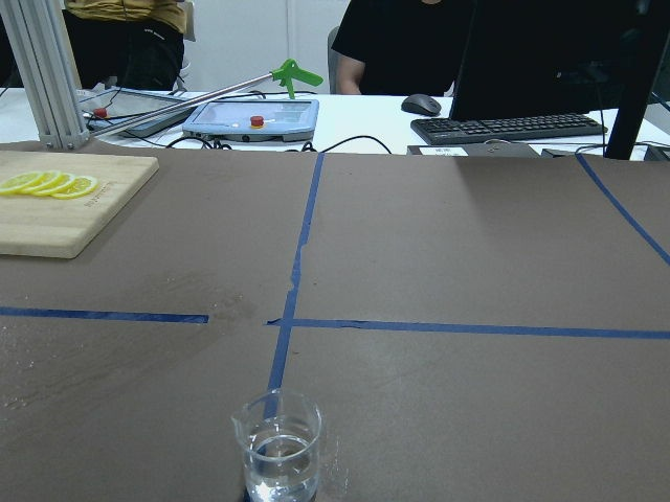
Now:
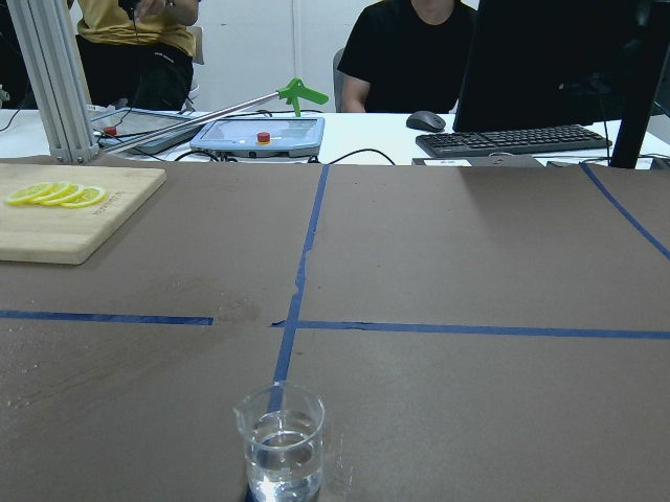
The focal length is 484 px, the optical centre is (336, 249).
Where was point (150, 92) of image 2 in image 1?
[140, 71]
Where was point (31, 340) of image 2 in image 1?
[26, 338]
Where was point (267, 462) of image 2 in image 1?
[264, 470]
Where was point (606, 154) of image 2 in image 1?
[602, 141]
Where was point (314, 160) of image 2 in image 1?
[309, 147]
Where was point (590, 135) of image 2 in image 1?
[586, 121]
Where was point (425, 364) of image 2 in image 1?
[420, 364]
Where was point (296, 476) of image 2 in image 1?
[293, 481]
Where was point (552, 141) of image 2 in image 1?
[547, 127]
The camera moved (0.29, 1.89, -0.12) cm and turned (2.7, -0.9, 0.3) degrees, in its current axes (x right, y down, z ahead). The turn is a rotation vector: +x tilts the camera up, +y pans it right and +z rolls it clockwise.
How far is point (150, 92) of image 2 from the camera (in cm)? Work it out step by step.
Match in image 1: (140, 71)
Lens distortion: small
Corrected for the turn = (140, 71) rotated by (-2.7, 0.9, -0.3) degrees = (151, 98)
Parallax in y = 98 - 92 = 6 px, too small to triangulate
Depth by eye: about 157.0 cm
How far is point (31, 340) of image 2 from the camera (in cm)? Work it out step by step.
Match in image 1: (26, 338)
Lens distortion: small
Corrected for the turn = (26, 338) rotated by (-2.7, 0.9, -0.3) degrees = (34, 362)
Parallax in y = 362 - 340 = 22 px
Pixels from centre = 362 - 249 = 113 px
Depth = (focal length * move down - pixels from centre * move ahead) / parallax = (484 * 1.89 - 113 * (-0.12)) / 22 = (914.76 - (-13.56)) / 22 = 928.32 / 22 = 42.2 cm
